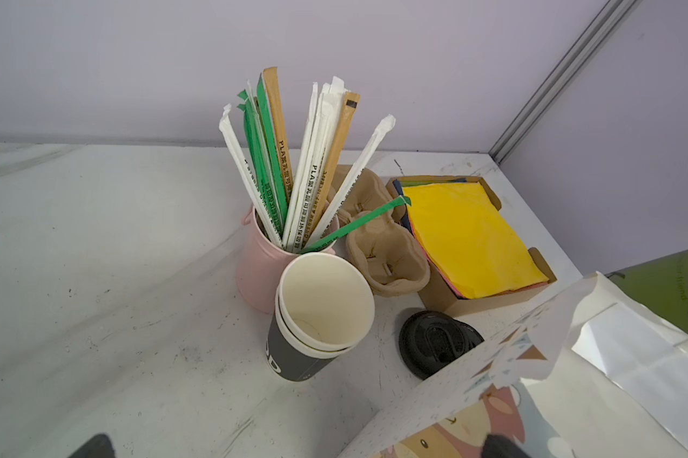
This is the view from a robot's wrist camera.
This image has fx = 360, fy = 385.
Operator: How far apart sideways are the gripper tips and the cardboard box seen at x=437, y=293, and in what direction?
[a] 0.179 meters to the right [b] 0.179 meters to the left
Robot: [a]
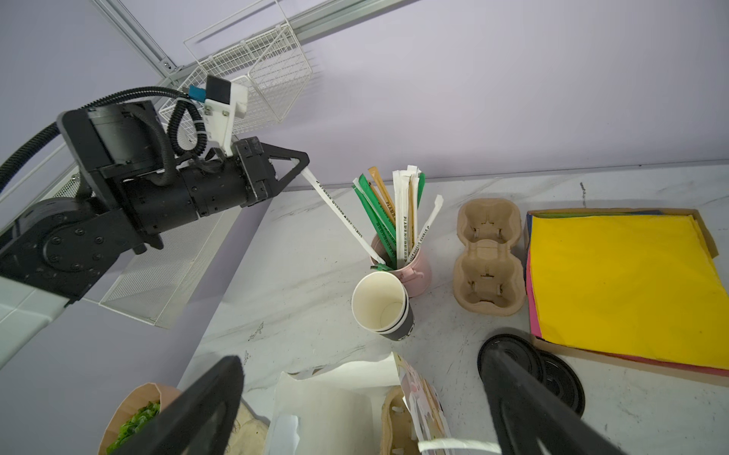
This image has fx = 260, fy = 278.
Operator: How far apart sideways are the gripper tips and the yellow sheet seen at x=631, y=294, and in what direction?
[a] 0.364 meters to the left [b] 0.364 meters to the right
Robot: [b]
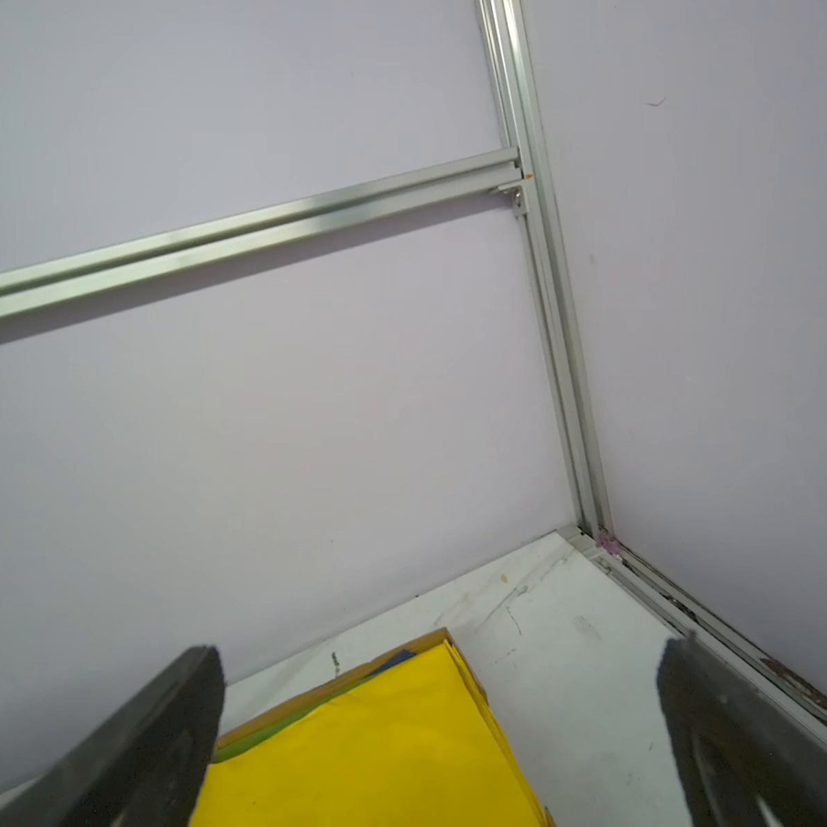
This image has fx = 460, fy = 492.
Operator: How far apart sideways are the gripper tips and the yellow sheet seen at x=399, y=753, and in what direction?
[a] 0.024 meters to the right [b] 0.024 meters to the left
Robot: [b]
